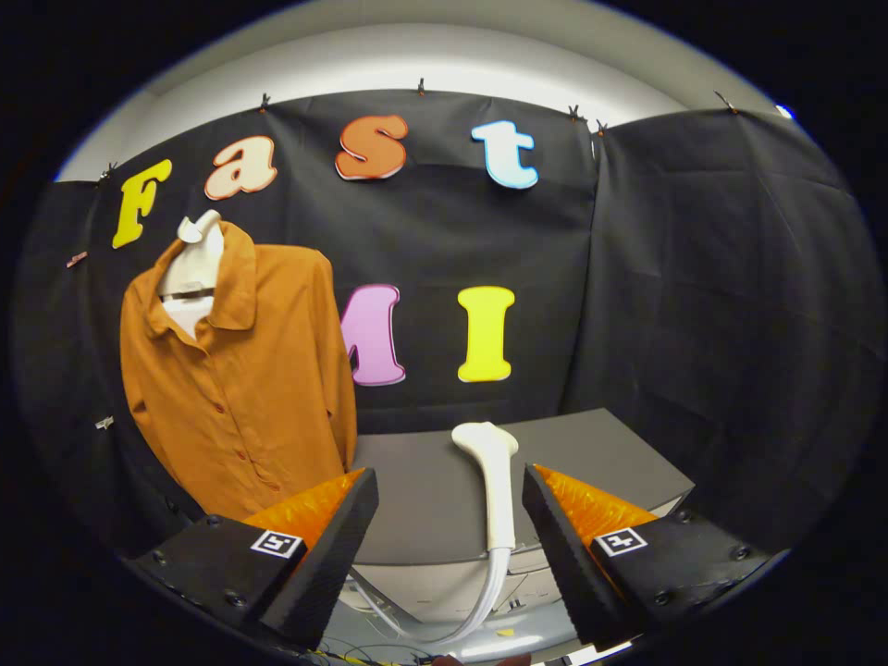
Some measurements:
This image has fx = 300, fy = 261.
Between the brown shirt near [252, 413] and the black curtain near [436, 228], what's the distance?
About 26.1 inches
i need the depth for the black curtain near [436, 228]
About 29.8 inches
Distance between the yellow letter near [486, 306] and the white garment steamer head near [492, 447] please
About 21.0 inches
